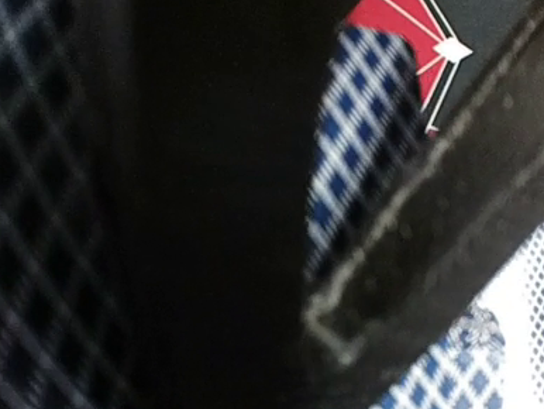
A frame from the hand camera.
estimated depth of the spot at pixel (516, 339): 14.9 centimeters
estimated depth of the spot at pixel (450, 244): 3.4 centimeters
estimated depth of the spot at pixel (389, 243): 3.7 centimeters
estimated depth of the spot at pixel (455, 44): 20.0 centimeters
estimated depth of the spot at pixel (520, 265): 15.8 centimeters
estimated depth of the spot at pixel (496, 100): 3.5 centimeters
